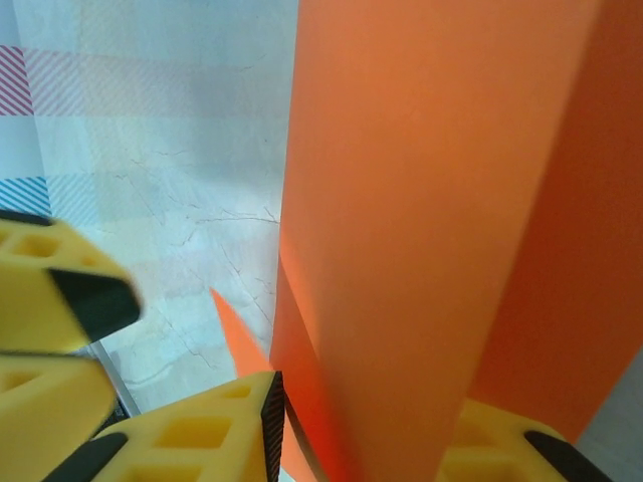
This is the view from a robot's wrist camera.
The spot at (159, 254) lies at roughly 24 centimeters from the camera.
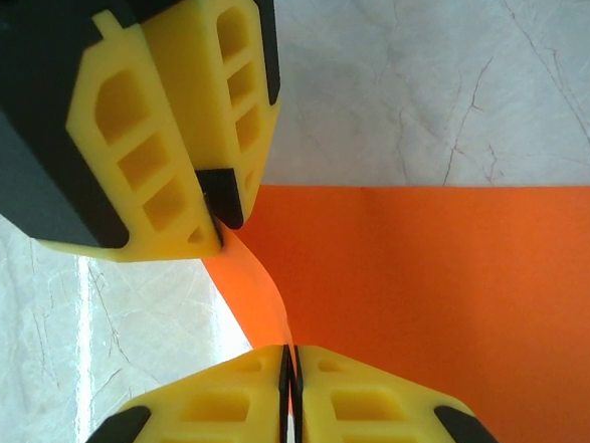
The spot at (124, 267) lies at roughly 16 centimeters from the camera.
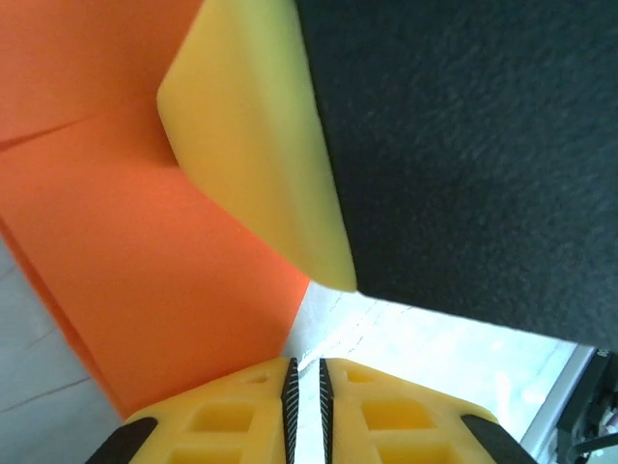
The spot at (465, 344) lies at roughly 16 centimeters from the camera.
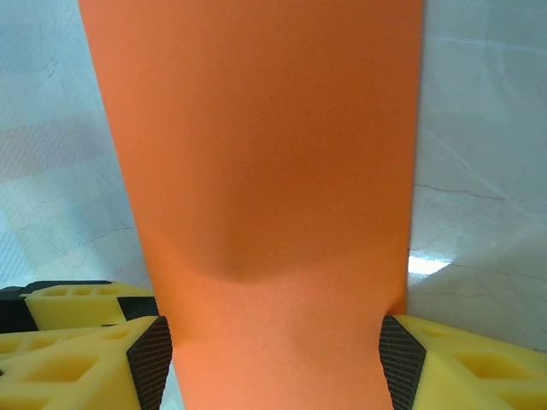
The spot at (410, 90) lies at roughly 7 centimeters from the camera.
